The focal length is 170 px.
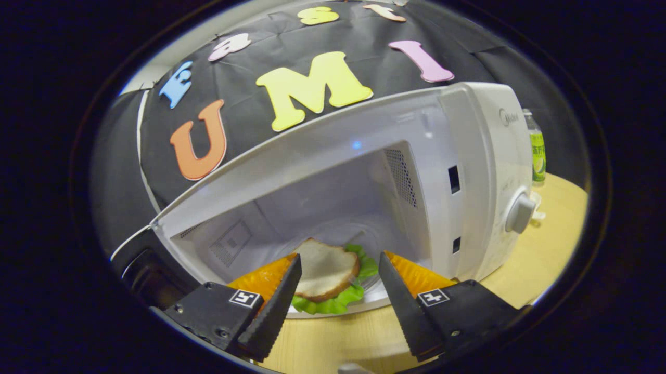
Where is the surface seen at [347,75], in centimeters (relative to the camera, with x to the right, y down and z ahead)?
(4.3, -46.9, 46.1)

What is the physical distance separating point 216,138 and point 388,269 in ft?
2.155

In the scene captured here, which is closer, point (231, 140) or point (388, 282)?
point (388, 282)

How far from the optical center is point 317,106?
0.485m

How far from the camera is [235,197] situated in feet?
0.342

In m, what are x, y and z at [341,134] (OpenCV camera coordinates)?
(0.004, -0.037, 0.092)

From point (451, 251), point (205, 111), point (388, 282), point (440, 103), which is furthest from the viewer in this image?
point (205, 111)

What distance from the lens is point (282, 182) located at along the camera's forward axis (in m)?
0.101

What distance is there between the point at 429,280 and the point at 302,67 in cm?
71.5

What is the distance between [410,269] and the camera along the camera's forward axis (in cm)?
10.2

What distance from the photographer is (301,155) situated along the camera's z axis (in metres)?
0.096

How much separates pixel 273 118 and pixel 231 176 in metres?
0.475

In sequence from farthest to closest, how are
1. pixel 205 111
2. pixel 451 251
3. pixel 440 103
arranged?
pixel 205 111 > pixel 451 251 > pixel 440 103

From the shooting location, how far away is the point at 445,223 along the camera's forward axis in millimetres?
122

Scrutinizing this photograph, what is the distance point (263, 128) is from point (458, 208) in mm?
560

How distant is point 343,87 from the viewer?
0.472 metres

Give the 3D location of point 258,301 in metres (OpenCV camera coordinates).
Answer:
(-0.040, 0.066, 0.061)

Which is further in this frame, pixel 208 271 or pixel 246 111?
pixel 246 111

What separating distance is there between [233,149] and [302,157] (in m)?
0.525

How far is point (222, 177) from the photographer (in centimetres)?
9.9

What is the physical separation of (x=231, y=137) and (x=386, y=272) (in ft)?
1.996

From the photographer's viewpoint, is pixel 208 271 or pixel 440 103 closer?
pixel 440 103

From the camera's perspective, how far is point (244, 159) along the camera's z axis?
96mm
